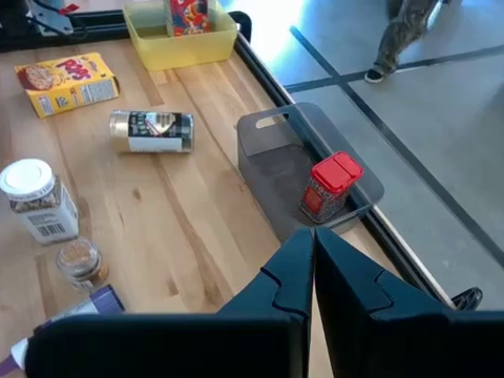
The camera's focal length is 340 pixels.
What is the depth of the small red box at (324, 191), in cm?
47.2
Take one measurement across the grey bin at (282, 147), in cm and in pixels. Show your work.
True size: about 15.2 cm
Edges: (255, 196), (348, 142)
Size in pixels = sqrt((348 - 255)^2 + (196 - 142)^2) = 108 px
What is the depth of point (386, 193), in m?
1.708
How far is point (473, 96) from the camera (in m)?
2.391
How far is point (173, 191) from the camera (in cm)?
48.2
